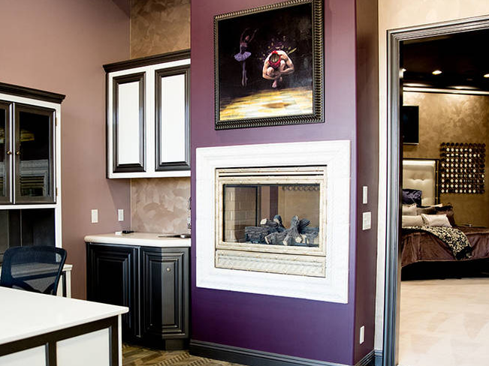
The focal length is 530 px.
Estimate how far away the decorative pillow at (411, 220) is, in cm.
786.3
